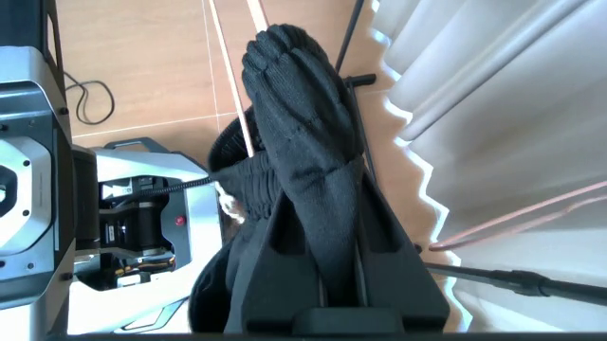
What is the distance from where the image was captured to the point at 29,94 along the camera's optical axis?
1.280 feet

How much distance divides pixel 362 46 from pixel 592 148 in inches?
38.72

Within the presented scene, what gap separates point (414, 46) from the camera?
1.103 meters

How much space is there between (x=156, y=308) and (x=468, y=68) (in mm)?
1156

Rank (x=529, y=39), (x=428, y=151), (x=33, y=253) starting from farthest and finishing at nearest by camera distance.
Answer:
(x=428, y=151) > (x=529, y=39) > (x=33, y=253)

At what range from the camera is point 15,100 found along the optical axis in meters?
0.388

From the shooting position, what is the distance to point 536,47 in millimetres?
672

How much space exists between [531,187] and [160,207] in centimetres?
107.2

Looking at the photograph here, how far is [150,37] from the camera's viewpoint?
1368mm

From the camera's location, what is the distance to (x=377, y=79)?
135.1cm

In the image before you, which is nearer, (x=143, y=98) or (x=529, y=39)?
(x=529, y=39)

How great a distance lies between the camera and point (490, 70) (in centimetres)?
80.7

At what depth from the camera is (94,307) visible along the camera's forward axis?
0.876 metres

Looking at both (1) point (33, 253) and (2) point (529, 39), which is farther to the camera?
(2) point (529, 39)

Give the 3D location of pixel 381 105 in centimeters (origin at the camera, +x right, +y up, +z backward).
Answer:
(34.5, 28.6, -133.0)

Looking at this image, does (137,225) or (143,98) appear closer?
(137,225)

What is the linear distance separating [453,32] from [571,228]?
59.5 centimetres

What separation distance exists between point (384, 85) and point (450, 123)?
397mm

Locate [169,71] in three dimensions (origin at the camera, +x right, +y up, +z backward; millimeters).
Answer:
(-589, 442, -1344)

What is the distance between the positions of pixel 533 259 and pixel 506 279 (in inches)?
17.63

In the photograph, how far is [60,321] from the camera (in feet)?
1.186

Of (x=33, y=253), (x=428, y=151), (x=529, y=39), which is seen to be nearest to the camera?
(x=33, y=253)

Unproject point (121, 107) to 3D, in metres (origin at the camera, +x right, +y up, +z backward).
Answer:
(-0.777, 0.275, -1.305)
